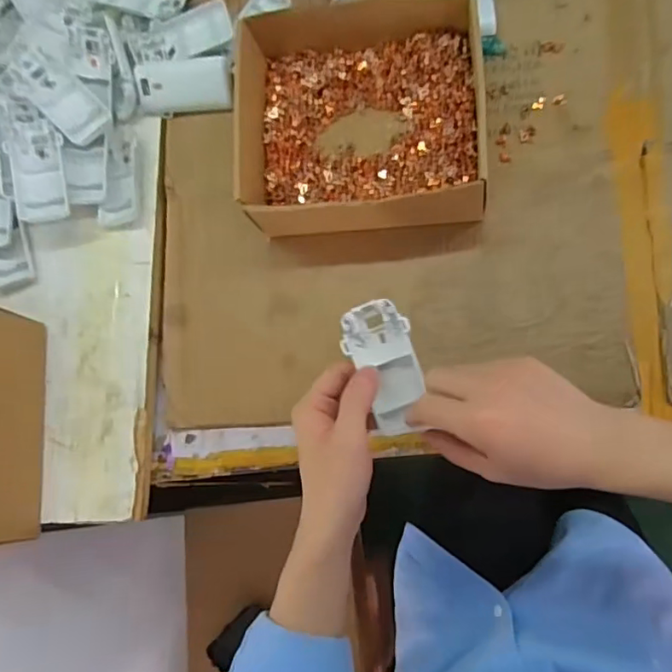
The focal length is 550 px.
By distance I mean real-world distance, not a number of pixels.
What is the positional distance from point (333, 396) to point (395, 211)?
173 millimetres

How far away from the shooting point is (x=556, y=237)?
477mm

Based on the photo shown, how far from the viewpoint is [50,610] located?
0.677 metres

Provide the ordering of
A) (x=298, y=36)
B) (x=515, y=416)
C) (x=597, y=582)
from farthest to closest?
1. (x=298, y=36)
2. (x=597, y=582)
3. (x=515, y=416)

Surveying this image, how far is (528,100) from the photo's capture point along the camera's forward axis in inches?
20.09

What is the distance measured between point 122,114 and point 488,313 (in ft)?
1.333

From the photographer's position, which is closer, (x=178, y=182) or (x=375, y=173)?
(x=375, y=173)

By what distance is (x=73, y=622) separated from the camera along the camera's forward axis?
2.287 ft

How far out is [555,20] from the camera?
0.526m

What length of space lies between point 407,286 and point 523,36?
25.9 cm

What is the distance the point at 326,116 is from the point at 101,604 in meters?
0.654

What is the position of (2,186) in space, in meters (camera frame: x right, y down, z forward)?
(-0.298, -0.132, 0.579)

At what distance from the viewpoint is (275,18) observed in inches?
20.95

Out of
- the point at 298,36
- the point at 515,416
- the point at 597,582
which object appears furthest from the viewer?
the point at 298,36

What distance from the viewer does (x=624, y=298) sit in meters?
0.448

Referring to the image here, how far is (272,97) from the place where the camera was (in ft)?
1.824

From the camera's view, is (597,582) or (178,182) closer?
(597,582)

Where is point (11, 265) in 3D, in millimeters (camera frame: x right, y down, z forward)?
(-305, -62, 595)

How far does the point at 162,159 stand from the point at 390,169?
0.231m

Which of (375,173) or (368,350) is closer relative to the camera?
(368,350)

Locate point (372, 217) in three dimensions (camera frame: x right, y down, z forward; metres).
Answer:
(0.035, -0.096, 0.476)

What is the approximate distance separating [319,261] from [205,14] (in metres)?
0.269

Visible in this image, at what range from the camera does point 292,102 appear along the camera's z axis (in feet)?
1.812
